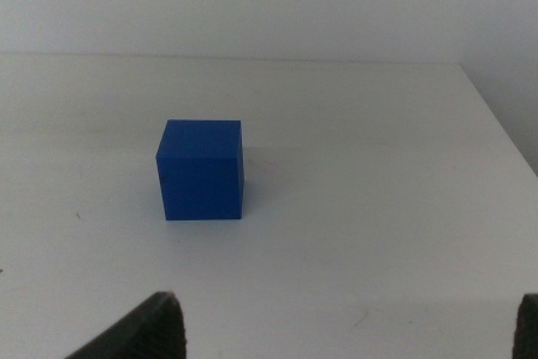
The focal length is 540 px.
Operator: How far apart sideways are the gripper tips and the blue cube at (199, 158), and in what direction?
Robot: 8.9 centimeters left
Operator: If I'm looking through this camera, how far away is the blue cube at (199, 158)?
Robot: 35.3 centimeters
